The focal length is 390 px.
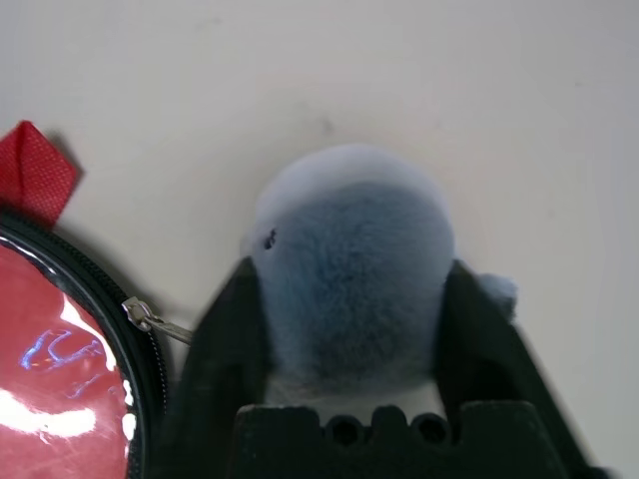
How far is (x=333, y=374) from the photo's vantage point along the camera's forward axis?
10.6 centimetres

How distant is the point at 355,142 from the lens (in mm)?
162

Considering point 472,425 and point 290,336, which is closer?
point 472,425

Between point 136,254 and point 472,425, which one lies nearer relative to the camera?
point 472,425

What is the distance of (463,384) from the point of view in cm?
8.4

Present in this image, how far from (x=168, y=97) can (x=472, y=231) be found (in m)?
0.14

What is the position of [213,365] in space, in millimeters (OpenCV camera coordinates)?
(-20, 24, 76)

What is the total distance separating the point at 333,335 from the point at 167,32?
5.05 inches

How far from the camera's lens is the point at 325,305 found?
4.23 inches

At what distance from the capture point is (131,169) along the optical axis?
13.8 cm

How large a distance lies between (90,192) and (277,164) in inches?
2.60

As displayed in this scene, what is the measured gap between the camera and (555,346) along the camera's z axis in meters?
0.17

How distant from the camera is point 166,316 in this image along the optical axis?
0.438ft

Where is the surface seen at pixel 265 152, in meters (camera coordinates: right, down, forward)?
(-0.019, -0.034, 0.151)

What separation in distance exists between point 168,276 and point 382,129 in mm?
104

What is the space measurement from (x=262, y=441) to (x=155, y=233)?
95 mm

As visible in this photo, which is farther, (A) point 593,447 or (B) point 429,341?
(A) point 593,447

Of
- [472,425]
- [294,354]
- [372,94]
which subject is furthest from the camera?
[372,94]

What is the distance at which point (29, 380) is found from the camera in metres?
0.12

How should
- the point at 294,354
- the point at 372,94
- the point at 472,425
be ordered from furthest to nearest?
1. the point at 372,94
2. the point at 294,354
3. the point at 472,425

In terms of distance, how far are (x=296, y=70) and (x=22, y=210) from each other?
0.11 meters

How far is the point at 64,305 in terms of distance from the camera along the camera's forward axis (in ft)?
0.41

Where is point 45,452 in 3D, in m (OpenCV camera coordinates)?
(-0.084, 0.066, 0.121)
